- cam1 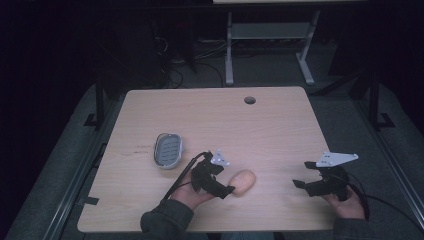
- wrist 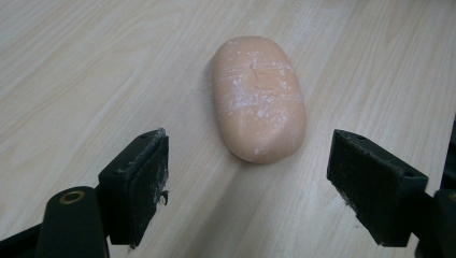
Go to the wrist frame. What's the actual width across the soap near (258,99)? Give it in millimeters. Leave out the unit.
57
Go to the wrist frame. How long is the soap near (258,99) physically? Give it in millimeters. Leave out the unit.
88
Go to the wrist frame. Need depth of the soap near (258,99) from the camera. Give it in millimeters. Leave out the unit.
142
